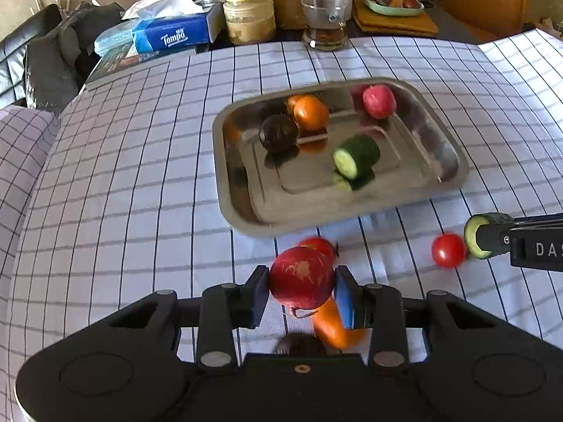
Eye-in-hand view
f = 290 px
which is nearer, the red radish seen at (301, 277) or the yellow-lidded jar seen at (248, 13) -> The red radish.
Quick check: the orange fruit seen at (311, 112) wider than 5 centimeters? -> No.
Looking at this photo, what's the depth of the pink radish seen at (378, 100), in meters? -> 0.327 meters.
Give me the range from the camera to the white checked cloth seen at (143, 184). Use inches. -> 12.3 inches.
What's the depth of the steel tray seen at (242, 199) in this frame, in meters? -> 0.278 meters.
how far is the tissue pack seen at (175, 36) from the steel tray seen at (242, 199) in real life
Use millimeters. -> 380 millimeters.
